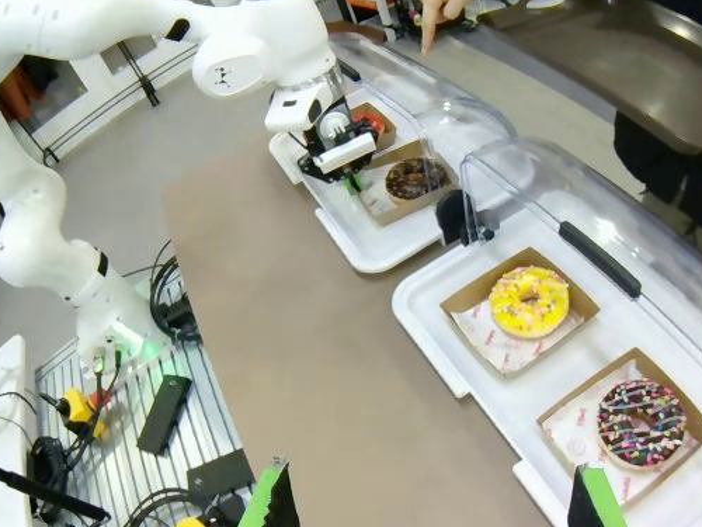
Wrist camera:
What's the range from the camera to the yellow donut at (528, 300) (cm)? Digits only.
58.8
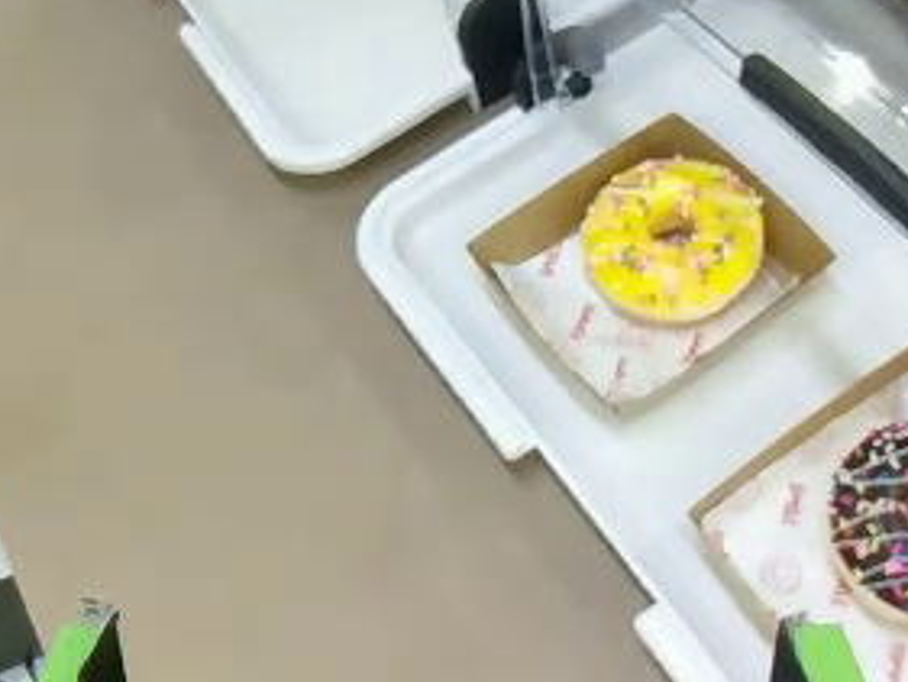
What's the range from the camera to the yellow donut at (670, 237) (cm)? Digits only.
58.5
